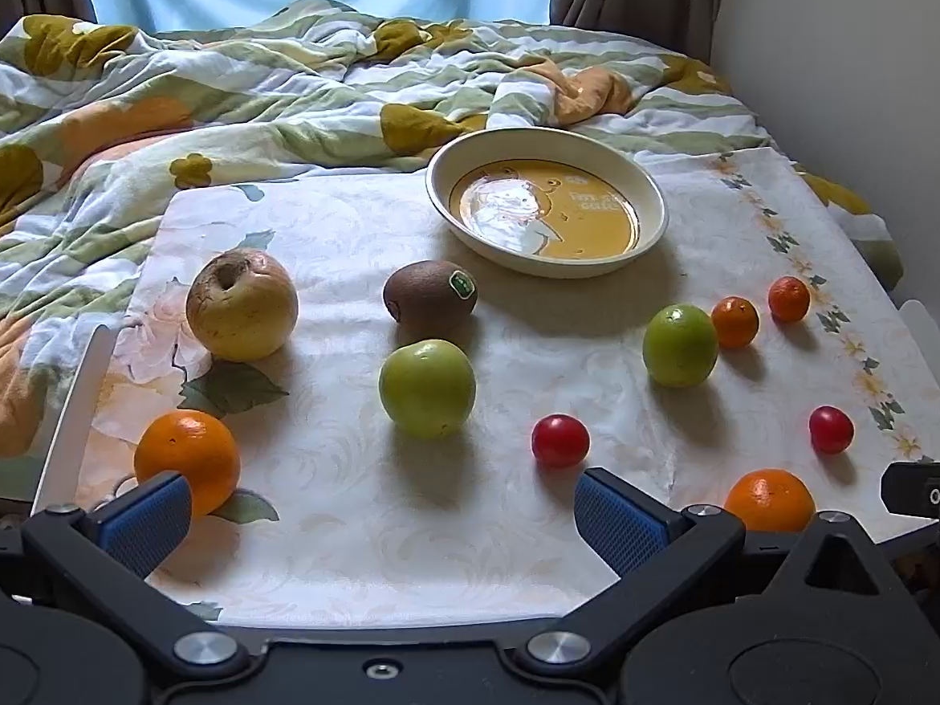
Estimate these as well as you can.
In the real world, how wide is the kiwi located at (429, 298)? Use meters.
0.051m

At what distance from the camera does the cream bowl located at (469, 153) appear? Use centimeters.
51.2cm

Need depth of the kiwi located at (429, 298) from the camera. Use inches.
14.7in

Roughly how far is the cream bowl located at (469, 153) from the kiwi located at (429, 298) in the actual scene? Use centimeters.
20.3cm

